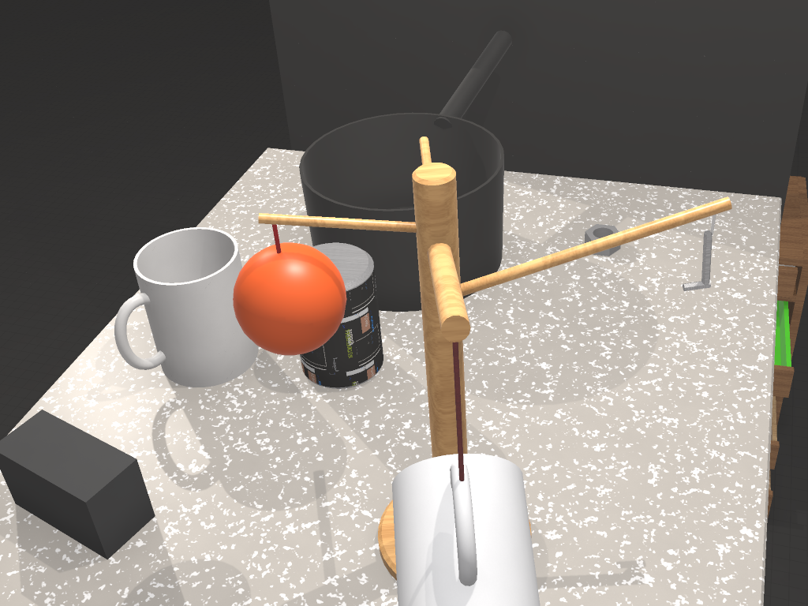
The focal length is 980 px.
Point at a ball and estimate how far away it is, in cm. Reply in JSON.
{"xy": [289, 299], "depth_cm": 54.6}
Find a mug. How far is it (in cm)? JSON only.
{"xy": [189, 309], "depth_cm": 82.2}
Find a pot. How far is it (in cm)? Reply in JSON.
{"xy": [384, 181], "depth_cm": 107.2}
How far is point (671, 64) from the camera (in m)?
1.104
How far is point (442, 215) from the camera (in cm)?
53.7
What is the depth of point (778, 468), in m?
1.951
